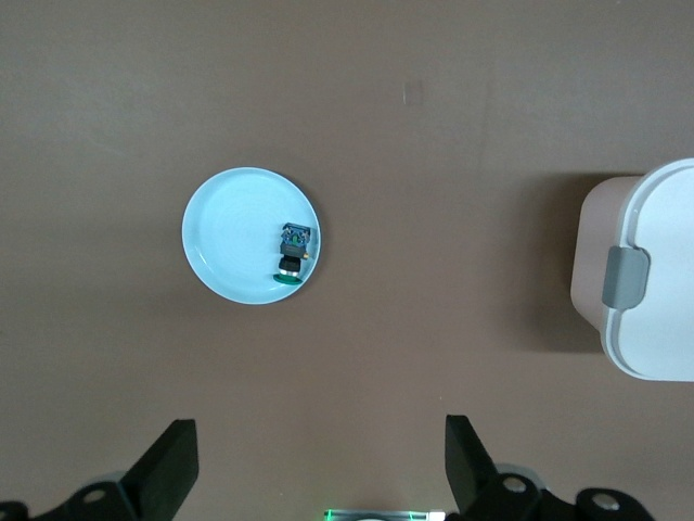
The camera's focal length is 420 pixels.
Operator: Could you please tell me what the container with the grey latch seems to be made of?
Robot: It seems to be made of plastic.
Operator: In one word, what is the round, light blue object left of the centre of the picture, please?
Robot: Plate
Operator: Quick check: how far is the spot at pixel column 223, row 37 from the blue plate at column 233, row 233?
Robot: Around 24.6 cm
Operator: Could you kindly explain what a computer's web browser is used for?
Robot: A web browser is used to find and view pages on the internet.
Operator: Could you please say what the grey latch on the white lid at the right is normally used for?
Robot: It is normally used to keep the lid closed.
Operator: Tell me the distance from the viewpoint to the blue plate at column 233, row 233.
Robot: Around 57.4 cm
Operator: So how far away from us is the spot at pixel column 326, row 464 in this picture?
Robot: Around 66.6 cm
